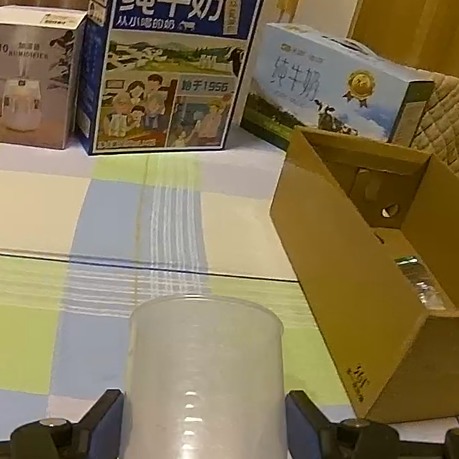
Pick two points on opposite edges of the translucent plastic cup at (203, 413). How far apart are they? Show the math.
Real size ≈ 4.6 cm
Endpoints: (123, 413), (285, 413)
Size in pixels = 285 − 123 = 162 px
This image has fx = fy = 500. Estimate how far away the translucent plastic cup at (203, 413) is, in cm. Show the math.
Distance from the camera = focal length × real size / size in pixels = 500 × 4.6 / 162 = 14.2 cm
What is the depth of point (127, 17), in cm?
56.2
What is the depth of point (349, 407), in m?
0.413
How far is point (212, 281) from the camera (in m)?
0.517
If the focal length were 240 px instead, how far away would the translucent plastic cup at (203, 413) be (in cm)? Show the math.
Distance from the camera = focal length × real size / size in pixels = 240 × 4.6 / 162 = 6.8 cm
